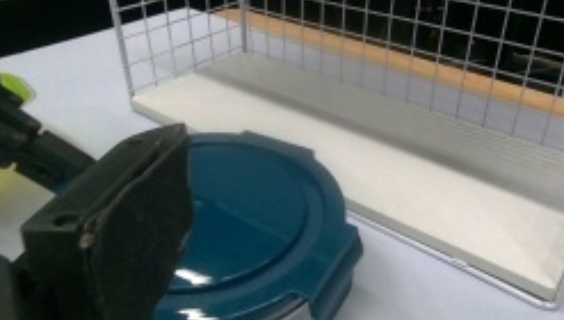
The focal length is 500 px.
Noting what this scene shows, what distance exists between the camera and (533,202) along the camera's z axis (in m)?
0.333

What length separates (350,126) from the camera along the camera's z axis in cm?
42.6

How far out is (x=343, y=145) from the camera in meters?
0.404

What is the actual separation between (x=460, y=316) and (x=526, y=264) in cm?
5.3

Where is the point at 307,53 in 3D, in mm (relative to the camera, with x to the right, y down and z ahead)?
(32, -129, 597)

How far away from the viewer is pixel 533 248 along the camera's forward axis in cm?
29.6

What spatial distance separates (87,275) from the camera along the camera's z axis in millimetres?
66

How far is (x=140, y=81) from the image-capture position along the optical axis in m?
0.547

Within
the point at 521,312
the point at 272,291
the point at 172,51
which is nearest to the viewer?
the point at 272,291

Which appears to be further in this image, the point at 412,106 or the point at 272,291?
the point at 412,106

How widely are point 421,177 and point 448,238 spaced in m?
0.066

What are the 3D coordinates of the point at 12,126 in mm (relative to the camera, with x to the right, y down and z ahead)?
(-150, -19, 295)

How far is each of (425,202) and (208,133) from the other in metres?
0.154

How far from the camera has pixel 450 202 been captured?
337 mm

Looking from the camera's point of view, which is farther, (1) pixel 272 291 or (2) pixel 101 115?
(2) pixel 101 115

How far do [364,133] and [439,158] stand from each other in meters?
0.068

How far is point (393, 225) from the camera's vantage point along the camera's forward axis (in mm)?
327

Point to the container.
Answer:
[245, 229]
